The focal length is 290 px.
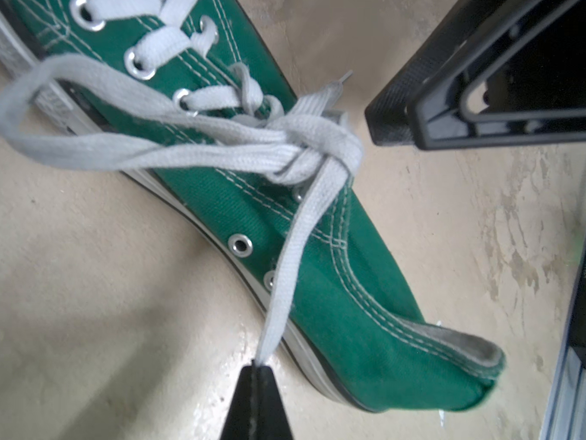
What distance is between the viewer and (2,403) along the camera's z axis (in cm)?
8.4

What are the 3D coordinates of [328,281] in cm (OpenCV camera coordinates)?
(1.2, 2.0, 10.6)

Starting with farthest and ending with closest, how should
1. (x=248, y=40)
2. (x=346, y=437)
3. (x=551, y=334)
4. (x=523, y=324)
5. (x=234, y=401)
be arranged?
(x=551, y=334) > (x=523, y=324) > (x=346, y=437) > (x=248, y=40) > (x=234, y=401)

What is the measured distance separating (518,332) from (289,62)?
267mm

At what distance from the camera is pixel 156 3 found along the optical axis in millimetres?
89

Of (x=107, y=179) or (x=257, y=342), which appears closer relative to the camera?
(x=107, y=179)

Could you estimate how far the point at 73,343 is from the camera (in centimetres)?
9.7

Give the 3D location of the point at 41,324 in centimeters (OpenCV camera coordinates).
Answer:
(-8.9, 3.5, 9.2)

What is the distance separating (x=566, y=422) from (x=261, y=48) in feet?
1.202

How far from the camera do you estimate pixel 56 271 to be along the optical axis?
96mm

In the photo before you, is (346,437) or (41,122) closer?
(41,122)

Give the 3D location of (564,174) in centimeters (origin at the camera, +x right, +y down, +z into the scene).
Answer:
(30.0, -4.7, 36.3)

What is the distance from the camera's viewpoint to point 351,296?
11.0 centimetres

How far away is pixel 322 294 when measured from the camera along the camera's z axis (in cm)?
10.5

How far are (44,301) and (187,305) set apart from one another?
51mm

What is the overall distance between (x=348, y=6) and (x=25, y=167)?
0.213 meters

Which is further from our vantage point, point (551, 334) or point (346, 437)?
point (551, 334)

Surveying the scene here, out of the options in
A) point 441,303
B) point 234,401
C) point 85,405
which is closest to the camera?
point 234,401

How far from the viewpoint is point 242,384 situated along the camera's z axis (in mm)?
81

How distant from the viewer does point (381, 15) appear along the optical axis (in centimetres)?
22.5

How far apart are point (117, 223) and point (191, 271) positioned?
3.5cm

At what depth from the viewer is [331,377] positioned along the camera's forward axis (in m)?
0.122

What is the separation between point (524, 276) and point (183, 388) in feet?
0.968
